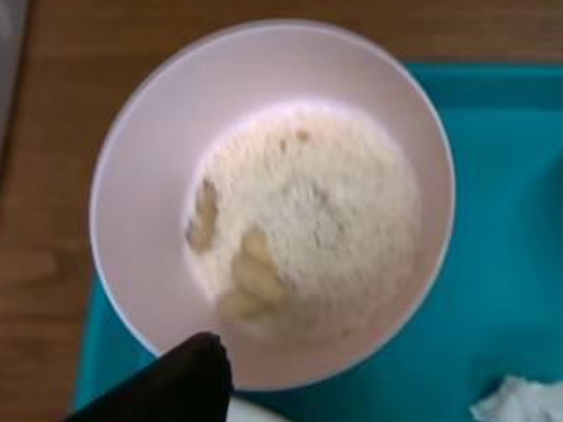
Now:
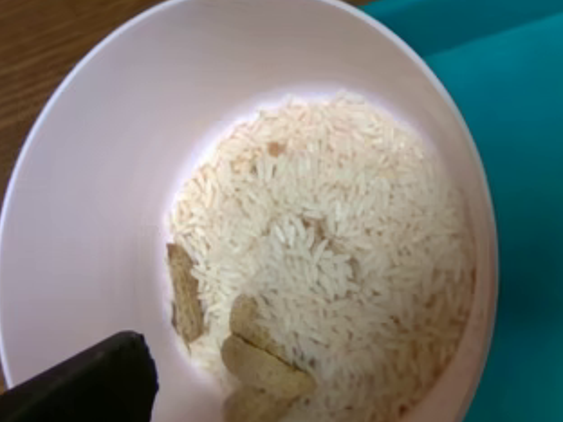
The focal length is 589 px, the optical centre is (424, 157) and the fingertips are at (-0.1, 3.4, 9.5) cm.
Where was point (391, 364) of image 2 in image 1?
[347, 299]
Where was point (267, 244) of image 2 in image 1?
[283, 199]
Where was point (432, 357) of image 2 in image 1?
[375, 302]
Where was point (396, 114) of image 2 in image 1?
[392, 139]
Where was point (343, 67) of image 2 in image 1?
[371, 99]
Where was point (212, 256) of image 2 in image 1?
[235, 197]
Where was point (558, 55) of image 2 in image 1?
[506, 136]
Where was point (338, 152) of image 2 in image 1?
[347, 152]
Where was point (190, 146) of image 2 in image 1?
[238, 118]
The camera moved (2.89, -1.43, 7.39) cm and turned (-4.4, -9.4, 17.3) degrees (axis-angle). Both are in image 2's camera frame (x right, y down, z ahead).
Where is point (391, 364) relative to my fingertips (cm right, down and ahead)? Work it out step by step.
In image 1: (347, 299)
Lens distortion: small
Corrected for the turn = (347, 299) rotated by (4.4, 9.4, -17.3) degrees = (481, 254)
Shift in y = 254 − 364 = -110 px
Pixels from centre = 254 − 157 = 97 px
Depth = (focal length × move down − pixels from centre × move ahead) ÷ shift = (589 × (-1.43) − 97 × 7.39) ÷ (-110) = (-842.27 − 716.83) ÷ (-110) = -1559.1 ÷ (-110) = 14.2 cm
Right of the camera = (x − centre x) × depth ÷ focal length = (391 − 424) × 14.2 ÷ 589 = -0.8 cm
Down from the camera = (y − centre y) × depth ÷ focal length = (364 − 157) × 14.2 ÷ 589 = 5.0 cm
Offset = (right, down, depth) − fingertips = (-0.8, 5.0, 14.2) − (-0.1, 3.4, 9.5) = (-0.7, 1.6, 4.7) cm
Would the fingertips close on that exact spot? no
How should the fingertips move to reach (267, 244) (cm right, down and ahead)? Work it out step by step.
In image 1: (283, 199)
Lens distortion: small
Corrected for the turn = (283, 199) rotated by (4.4, 9.4, -17.3) degrees = (393, 178)
Shift in x = 393 − 267 = 126 px
Pixels from centre = 393 − 424 = -31 px
Depth = (focal length × move right − pixels from centre × move ahead) ÷ shift = (589 × 2.89 − (-31) × 7.39) ÷ 126 = (1702.21 − (-229.09)) ÷ 126 = 1931.3 ÷ 126 = 15.3 cm
Right of the camera = (x − centre x) × depth ÷ focal length = (267 − 424) × 15.3 ÷ 589 = -4.1 cm
Down from the camera = (y − centre y) × depth ÷ focal length = (244 − 157) × 15.3 ÷ 589 = 2.3 cm
Offset = (right, down, depth) − fingertips = (-4.1, 2.3, 15.3) − (-0.1, 3.4, 9.5) = (-4.0, -1.1, 5.8) cm
Would the fingertips close on that exact spot? no
